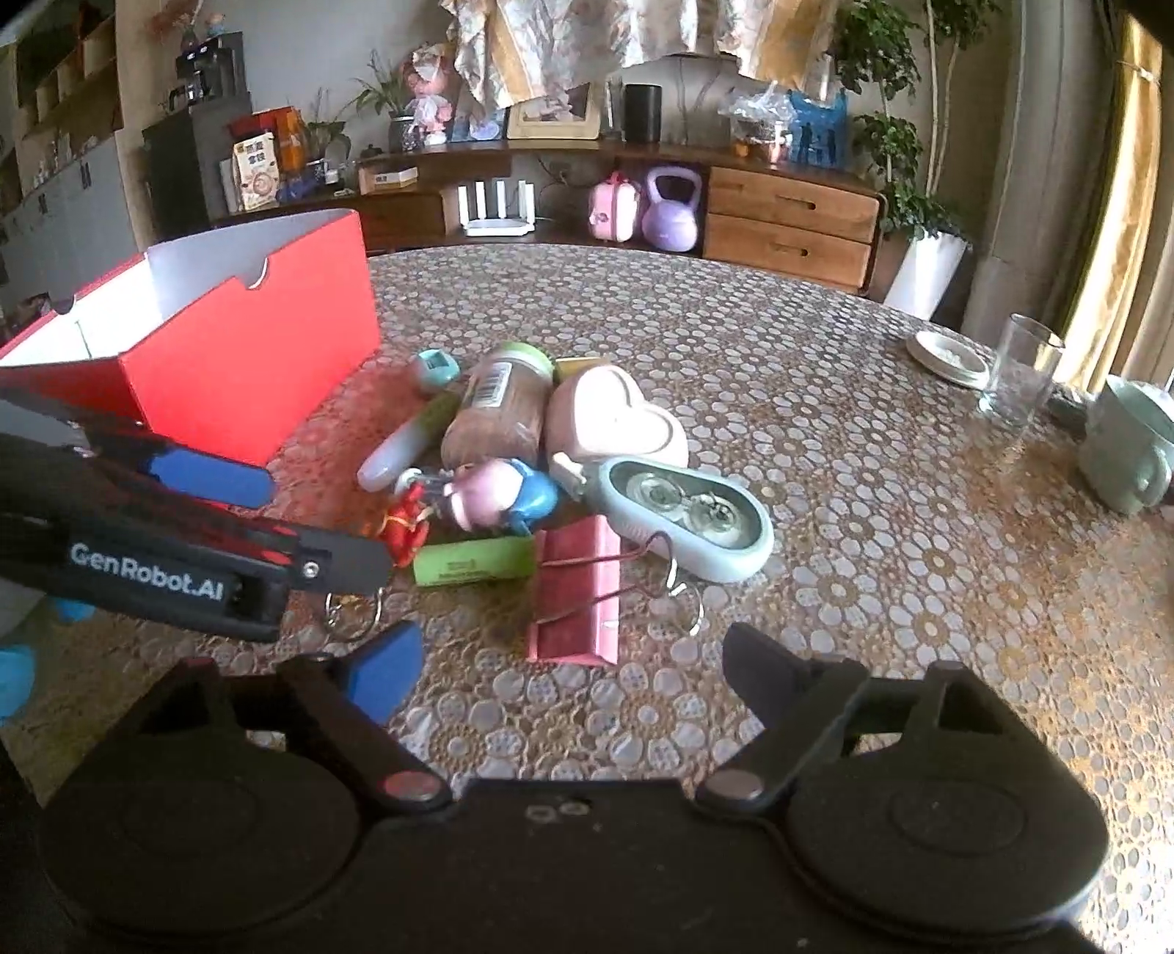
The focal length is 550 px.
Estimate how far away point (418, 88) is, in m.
1.473
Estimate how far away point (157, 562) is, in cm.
9.0
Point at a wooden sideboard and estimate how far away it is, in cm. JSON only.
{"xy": [808, 223], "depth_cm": 130.2}
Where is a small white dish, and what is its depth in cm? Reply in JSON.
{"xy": [952, 359], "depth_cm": 38.1}
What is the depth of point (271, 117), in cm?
159.5
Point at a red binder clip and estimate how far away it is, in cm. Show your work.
Location: (577, 584)
Edges: (603, 664), (614, 532)
Apparent size = √((614 − 603)² + (664 − 532)²) = 132 px
Real size ≈ 4.7 cm
Depth = focal length × real size / apparent size = 550 × 4.7 / 132 = 19.6 cm
